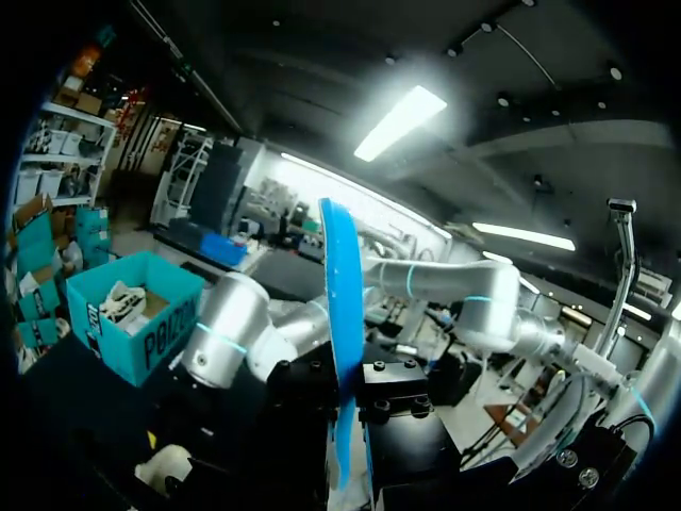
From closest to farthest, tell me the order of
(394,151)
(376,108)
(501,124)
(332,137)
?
(501,124), (376,108), (394,151), (332,137)

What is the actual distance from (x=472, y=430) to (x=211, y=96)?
6082 millimetres

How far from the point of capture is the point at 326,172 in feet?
15.736

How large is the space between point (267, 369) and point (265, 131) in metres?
5.442

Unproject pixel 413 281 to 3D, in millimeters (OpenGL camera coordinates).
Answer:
(165, -49, -541)

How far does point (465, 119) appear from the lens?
6.567ft

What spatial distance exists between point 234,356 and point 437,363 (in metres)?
2.055

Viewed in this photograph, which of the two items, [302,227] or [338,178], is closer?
[302,227]

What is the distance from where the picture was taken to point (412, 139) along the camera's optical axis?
3.096m

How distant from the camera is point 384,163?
4.394 m

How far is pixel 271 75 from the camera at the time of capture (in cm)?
261.4

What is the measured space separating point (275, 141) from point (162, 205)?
9.552 ft

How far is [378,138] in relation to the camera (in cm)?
261.0

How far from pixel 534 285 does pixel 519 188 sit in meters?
3.193

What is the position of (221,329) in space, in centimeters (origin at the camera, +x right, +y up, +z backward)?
(-19.4, -10.5, -30.0)

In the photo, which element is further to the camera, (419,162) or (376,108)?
(419,162)

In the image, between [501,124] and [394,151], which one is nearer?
[501,124]

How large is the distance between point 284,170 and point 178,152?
2.532 metres

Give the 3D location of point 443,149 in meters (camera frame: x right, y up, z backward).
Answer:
(1.414, 1.643, -2.794)

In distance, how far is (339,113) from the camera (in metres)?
3.201

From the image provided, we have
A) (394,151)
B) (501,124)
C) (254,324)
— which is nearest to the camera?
(254,324)

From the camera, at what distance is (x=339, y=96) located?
107.78 inches

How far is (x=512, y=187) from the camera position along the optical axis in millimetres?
2452
